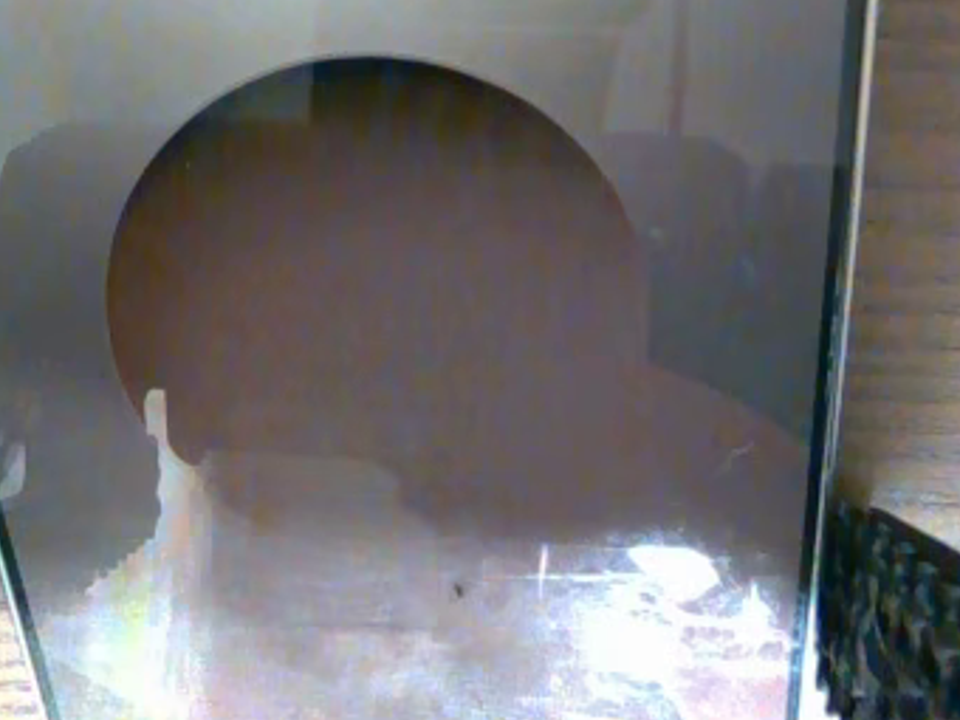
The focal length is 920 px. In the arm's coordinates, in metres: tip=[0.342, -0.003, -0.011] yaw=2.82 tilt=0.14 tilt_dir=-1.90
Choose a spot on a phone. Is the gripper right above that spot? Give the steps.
Phone: at (365, 9)
Spot straight below the gripper: (391, 557)
Gap right in the picture ≈ -0.002 m
Gap up in the picture ≈ 0.056 m
Picture right, in the arm's axes = (cos(yaw), sin(yaw)) = (cos(2.82), sin(2.82)) = (-0.949, 0.316)
Picture up, in the arm's axes = (-sin(yaw), cos(yaw)) = (-0.316, -0.949)
Move = gap right × picture right + gap up × picture up = -0.002 × (-0.949, 0.316) + 0.056 × (-0.316, -0.949) = (-0.016, -0.054) m
New position = tip + move = (0.342, -0.003) + (-0.016, -0.054) = (0.326, -0.057) m
Distance to move = √((-0.016)² + (-0.054)²) = 0.056 m
Lined up (within 0.02 m)? 0.056 ≥ 0.02, so no
